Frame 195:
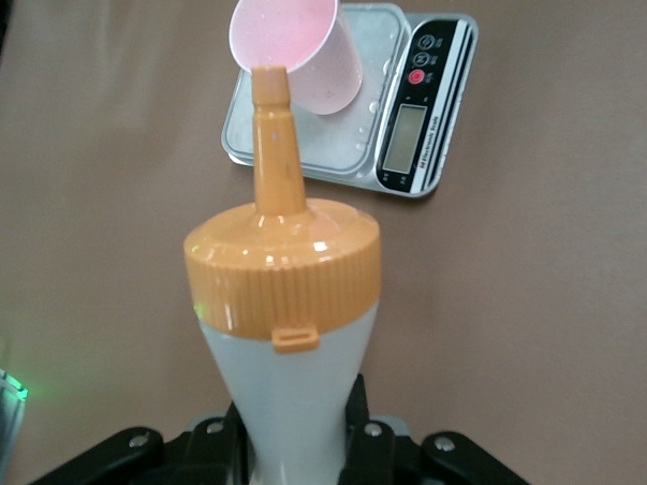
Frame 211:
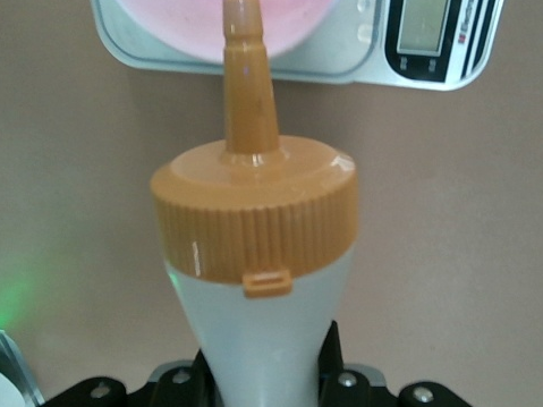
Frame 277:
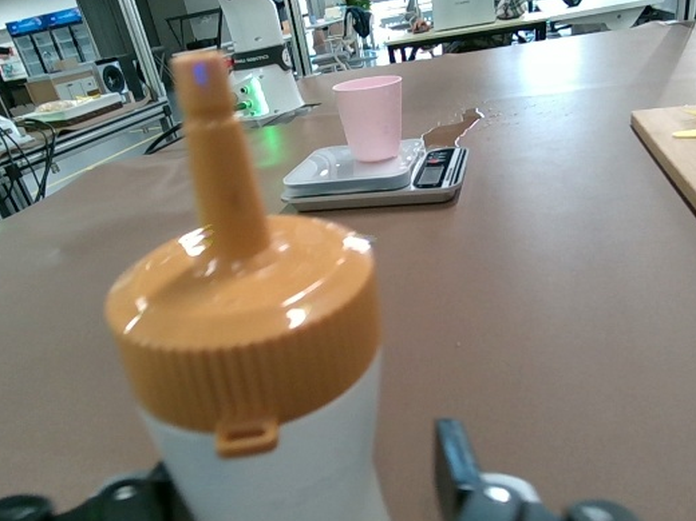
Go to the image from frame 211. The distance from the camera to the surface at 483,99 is 237 mm.
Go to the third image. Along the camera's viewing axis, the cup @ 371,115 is 551 mm out.
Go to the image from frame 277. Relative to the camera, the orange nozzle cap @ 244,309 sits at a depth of 94 mm.
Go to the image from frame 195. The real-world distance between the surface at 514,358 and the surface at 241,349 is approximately 252 mm.
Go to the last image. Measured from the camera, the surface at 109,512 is 108 mm away.
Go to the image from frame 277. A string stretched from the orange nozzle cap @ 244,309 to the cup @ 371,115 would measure 488 mm.
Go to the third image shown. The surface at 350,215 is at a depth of 555 mm.
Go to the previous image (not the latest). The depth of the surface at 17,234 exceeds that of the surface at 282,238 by 311 mm.
